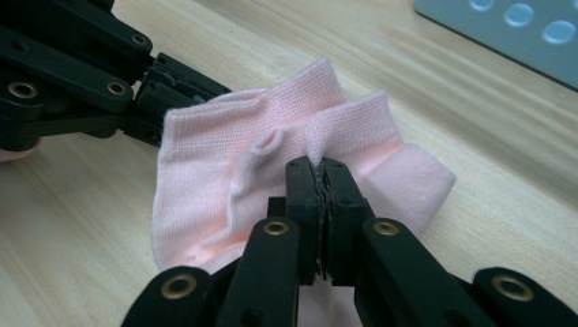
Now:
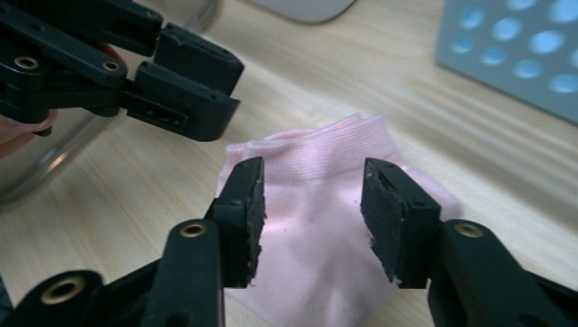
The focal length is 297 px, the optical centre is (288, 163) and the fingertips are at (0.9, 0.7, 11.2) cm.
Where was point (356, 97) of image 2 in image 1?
[325, 49]
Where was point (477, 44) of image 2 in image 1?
out of view
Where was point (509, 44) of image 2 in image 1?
out of view
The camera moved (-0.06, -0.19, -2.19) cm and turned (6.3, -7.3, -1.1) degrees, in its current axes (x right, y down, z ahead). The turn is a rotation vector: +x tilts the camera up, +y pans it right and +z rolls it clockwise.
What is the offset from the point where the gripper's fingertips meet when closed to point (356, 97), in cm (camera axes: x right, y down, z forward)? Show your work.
Same point in image 1: (325, 49)
Lens distortion: small
Without the rotation = (325, 49) rotated by (-6.3, 7.3, 1.1) degrees = (364, 84)
Parallax in y = 84 − 97 = -13 px
Pixels from centre = 84 − 163 = -79 px
Depth = (focal length × move down − pixels from centre × move ahead) ÷ parallax = (297 × (-0.19) − (-79) × (-2.19)) ÷ (-13) = (-56.43 − 173.01) ÷ (-13) = -229.44 ÷ (-13) = 17.6 cm
Right of the camera = (x − centre x) × depth ÷ focal length = (356 − 288) × 17.6 ÷ 297 = 4.0 cm
Down from the camera = (y − centre y) × depth ÷ focal length = (97 − 163) × 17.6 ÷ 297 = -3.9 cm
From the fingertips = (right, down, depth) − fingertips = (4.0, -3.9, 17.6) − (0.9, 0.7, 11.2) = (3.1, -4.6, 6.4) cm
Between the fingers? no
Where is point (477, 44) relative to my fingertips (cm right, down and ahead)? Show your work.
Same point in image 1: out of view, so can't triangulate
Depth by eye ≈ 13.8 cm
Right of the camera = (x − centre x) × depth ÷ focal length = (477 − 288) × 13.8 ÷ 297 = 8.8 cm
Down from the camera = (y − centre y) × depth ÷ focal length = (44 − 163) × 13.8 ÷ 297 = -5.5 cm
From the fingertips = (right, down, depth) − fingertips = (8.8, -5.5, 13.8) − (0.9, 0.7, 11.2) = (7.9, -6.2, 2.6) cm
Between the fingers? no
